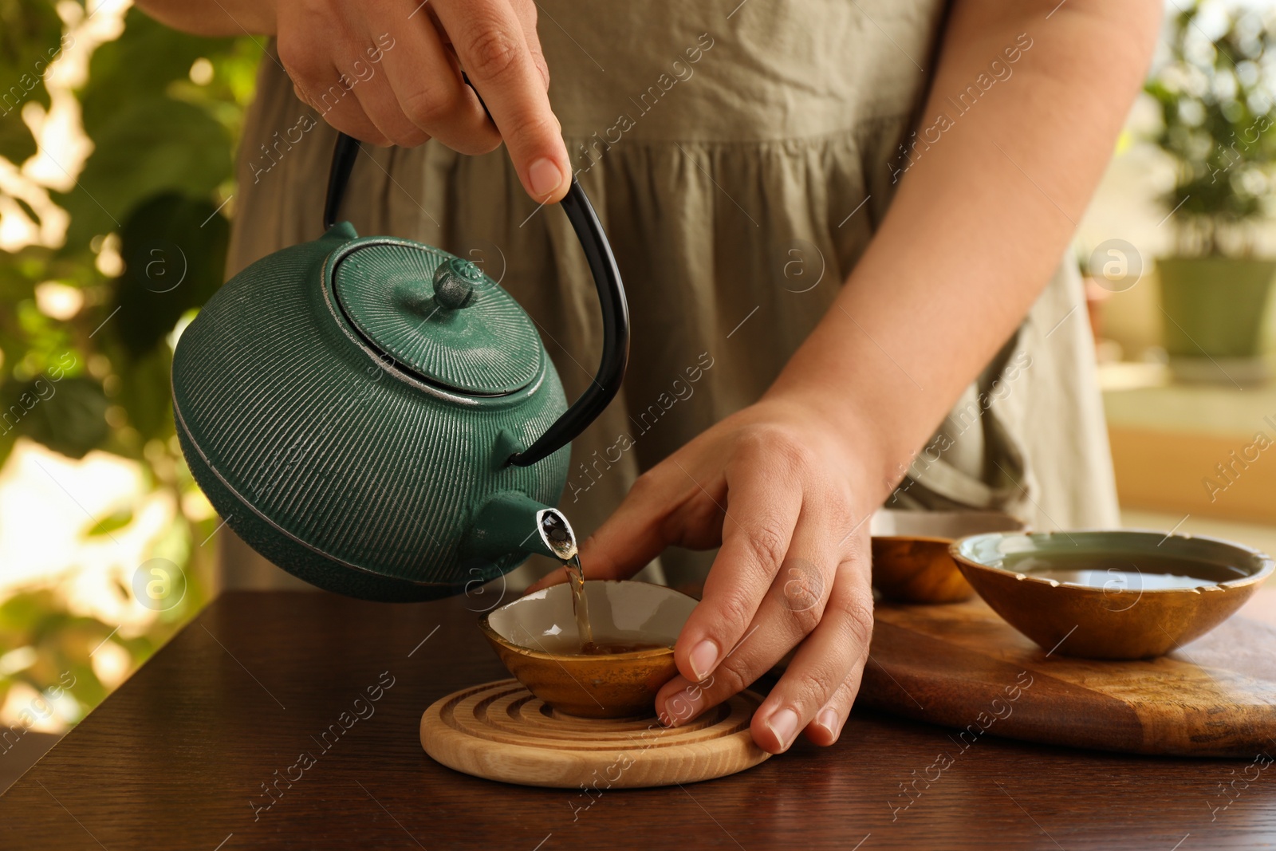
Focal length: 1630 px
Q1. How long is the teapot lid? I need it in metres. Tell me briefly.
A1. Roughly 0.086 m at its longest.

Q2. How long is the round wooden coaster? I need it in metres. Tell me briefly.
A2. Roughly 0.118 m at its longest.

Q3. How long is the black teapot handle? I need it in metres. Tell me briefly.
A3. Roughly 0.135 m at its longest.

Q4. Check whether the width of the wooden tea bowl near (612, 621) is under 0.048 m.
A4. No.

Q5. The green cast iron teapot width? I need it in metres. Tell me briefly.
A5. About 0.156 m across.

